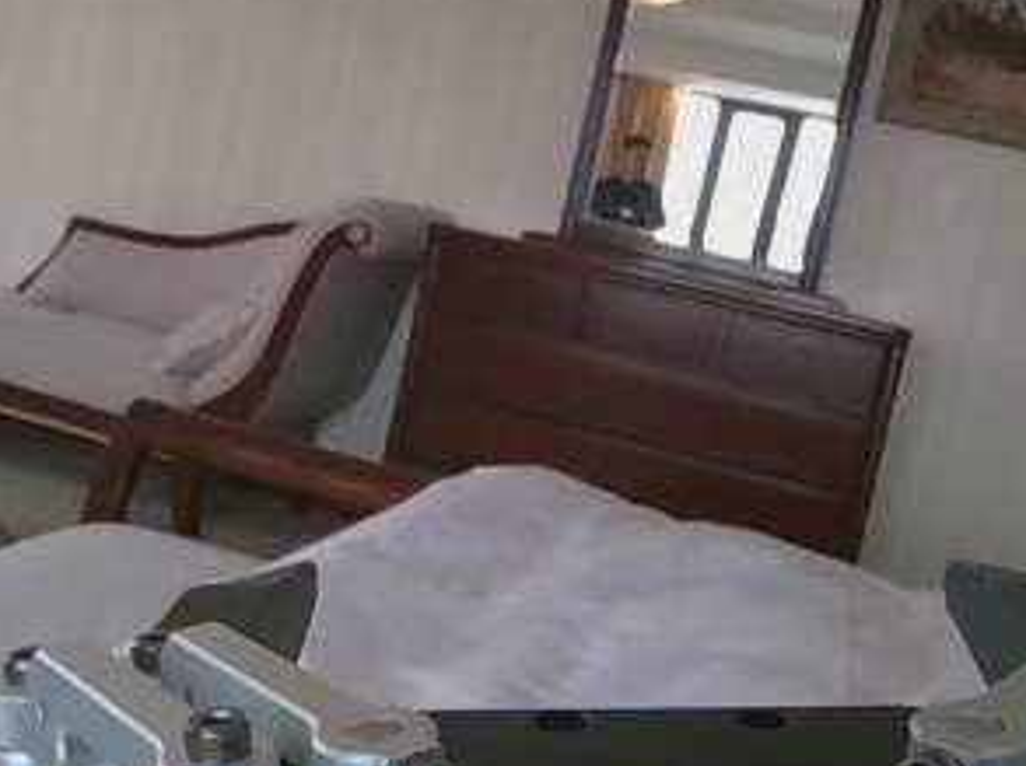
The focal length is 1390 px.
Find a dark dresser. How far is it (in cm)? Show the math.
Position in the image: (705, 396)
Endpoints: (410, 336), (883, 438)
Span in pixels = √((883 - 410)² + (438 - 336)²) = 484 px
Real span ≈ 112.0 cm
Depth = focal length × real span / span in pixels = 1390 × 112.0 / 484 = 321.7 cm
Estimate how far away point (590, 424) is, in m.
3.221
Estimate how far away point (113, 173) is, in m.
3.934
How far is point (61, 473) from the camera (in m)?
3.490
